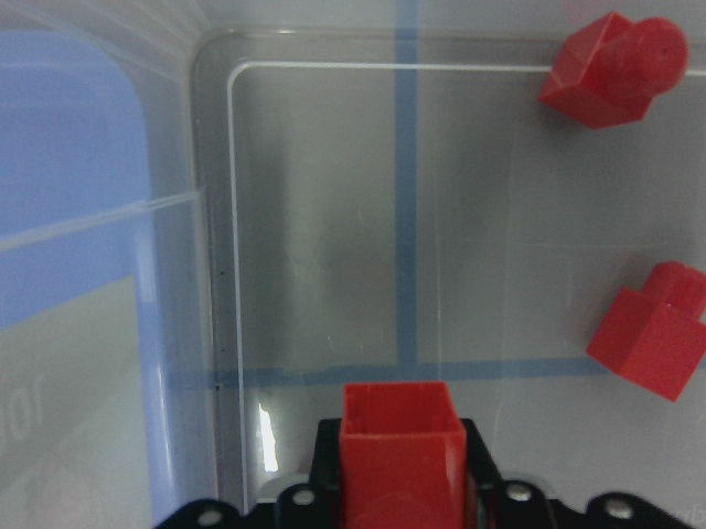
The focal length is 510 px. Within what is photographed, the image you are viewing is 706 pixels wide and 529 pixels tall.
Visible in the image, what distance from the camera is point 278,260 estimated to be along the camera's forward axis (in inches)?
9.35

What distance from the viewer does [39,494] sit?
111mm

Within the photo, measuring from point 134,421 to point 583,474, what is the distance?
0.222 m

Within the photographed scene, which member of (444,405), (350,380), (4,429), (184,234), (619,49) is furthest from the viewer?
(350,380)

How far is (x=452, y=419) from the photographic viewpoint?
14.3 centimetres

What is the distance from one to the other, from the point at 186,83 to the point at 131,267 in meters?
0.088

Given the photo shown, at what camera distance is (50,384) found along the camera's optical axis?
0.120 m

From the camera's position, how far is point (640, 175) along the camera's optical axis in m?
0.237

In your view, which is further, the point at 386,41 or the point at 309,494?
the point at 386,41

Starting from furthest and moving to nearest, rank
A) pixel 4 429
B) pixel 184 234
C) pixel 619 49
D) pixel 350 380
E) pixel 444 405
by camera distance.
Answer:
pixel 350 380 > pixel 184 234 > pixel 619 49 > pixel 444 405 > pixel 4 429

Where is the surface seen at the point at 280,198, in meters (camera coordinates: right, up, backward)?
(-0.034, 0.031, -0.232)

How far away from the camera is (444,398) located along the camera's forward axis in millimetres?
156

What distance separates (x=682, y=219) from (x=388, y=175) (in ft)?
0.464

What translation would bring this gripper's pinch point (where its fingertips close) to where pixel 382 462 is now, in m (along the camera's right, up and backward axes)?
(-0.006, 0.007, 0.029)

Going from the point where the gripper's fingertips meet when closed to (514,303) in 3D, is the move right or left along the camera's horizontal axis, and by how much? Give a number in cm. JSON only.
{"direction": "right", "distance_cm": 6.4}

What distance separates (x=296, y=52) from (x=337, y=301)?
0.369ft

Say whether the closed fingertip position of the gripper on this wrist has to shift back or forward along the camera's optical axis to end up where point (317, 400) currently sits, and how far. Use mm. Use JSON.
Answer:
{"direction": "forward", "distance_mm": 91}

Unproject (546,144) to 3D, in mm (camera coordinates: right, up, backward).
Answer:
(87, 55, -233)

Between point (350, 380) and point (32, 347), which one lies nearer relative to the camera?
point (32, 347)

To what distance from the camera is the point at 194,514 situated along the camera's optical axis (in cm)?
10.4

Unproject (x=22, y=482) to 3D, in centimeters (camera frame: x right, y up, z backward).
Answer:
(-6.9, -4.5, -10.6)

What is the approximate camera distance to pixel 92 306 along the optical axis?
144 mm

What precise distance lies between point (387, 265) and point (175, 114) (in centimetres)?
11.3

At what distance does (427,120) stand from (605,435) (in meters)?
0.183

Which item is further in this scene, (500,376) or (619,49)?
(500,376)

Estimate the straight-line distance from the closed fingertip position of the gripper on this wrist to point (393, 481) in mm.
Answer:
30

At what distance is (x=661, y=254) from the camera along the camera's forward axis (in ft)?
0.803
